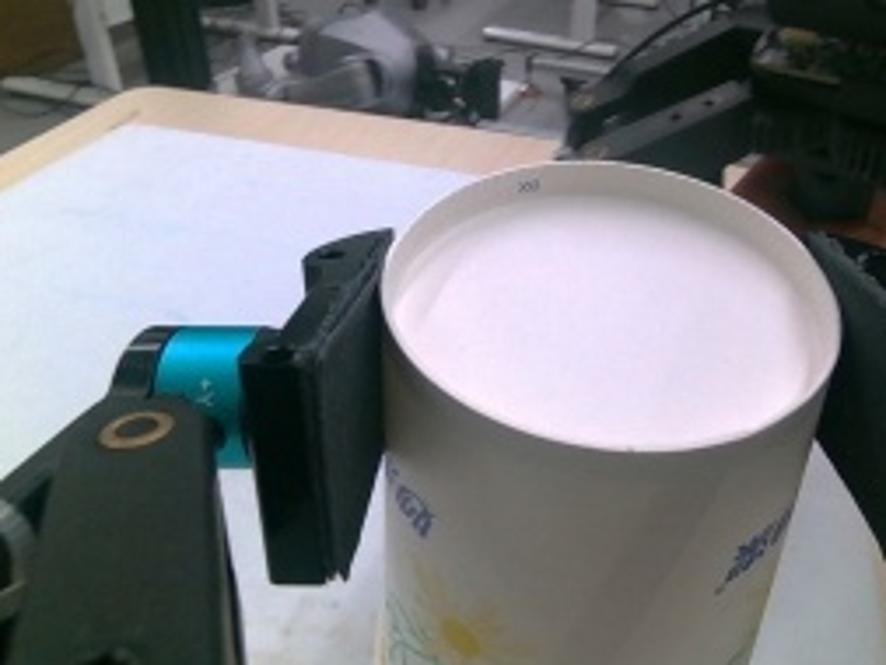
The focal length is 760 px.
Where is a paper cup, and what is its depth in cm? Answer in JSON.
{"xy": [614, 309], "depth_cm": 9.6}
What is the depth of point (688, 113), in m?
0.20
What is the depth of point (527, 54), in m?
2.46
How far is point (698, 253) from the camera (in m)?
0.11
